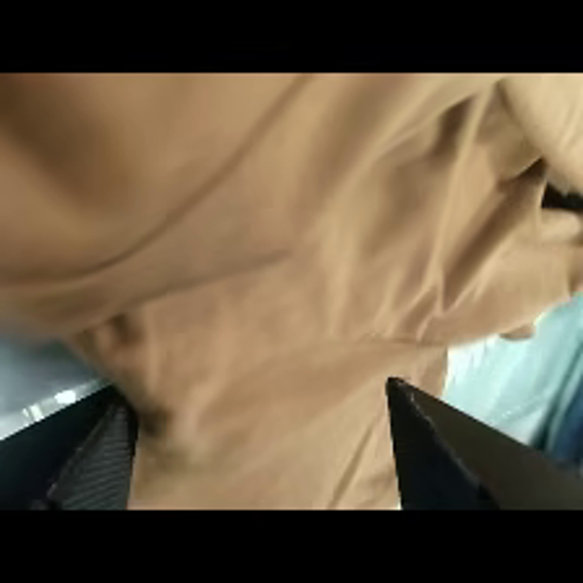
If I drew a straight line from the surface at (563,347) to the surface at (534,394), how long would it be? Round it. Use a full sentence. The actual distance between the surface at (563,347) and the surface at (534,394) is close to 4 cm.
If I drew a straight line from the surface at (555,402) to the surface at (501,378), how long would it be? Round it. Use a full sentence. The actual distance between the surface at (555,402) and the surface at (501,378) is close to 15 cm.
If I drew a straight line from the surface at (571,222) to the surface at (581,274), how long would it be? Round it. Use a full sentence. The actual distance between the surface at (571,222) and the surface at (581,274) is close to 4 cm.
